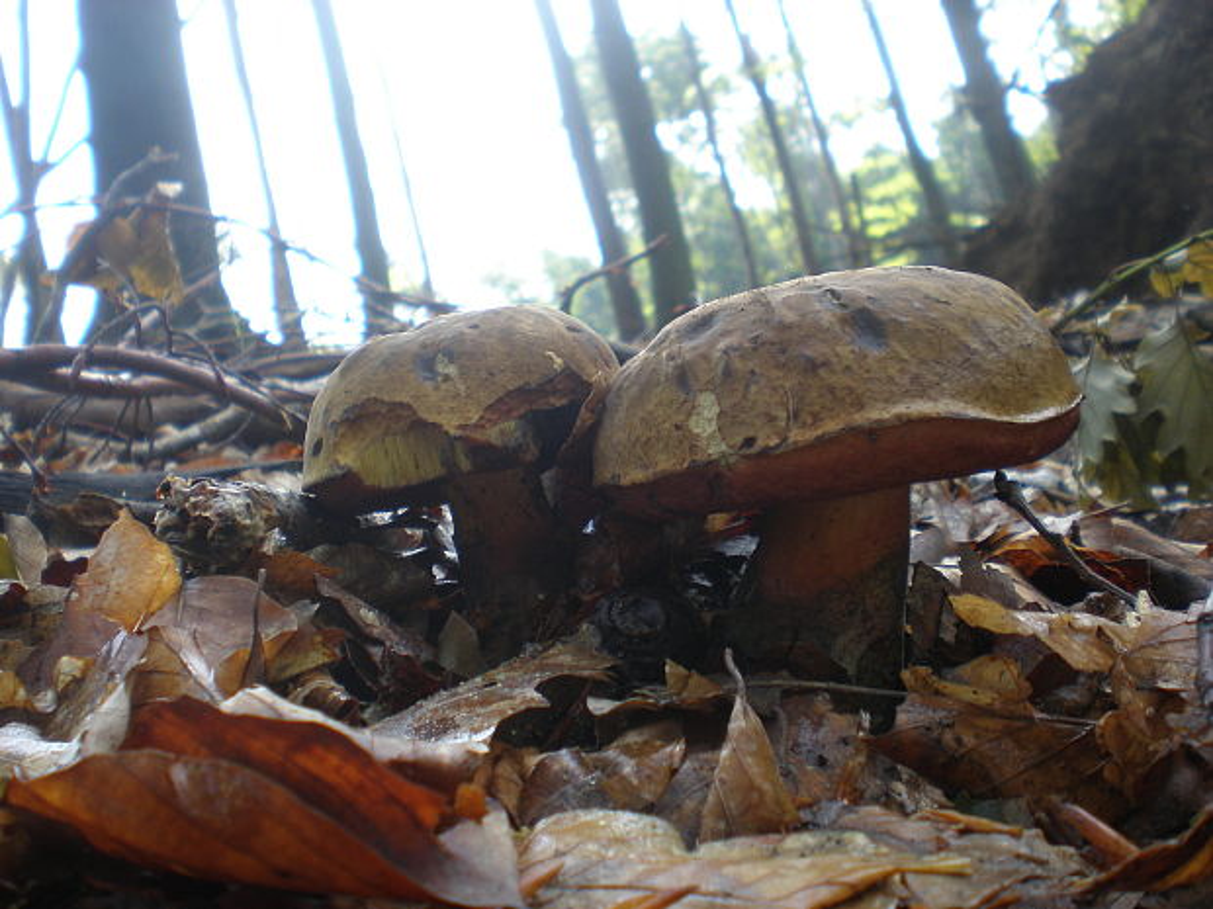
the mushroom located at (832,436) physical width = 10.4 cm
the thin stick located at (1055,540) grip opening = 0.4 cm
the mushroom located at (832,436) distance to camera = 23.5 cm
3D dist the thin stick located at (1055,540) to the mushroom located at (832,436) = 10.7 cm
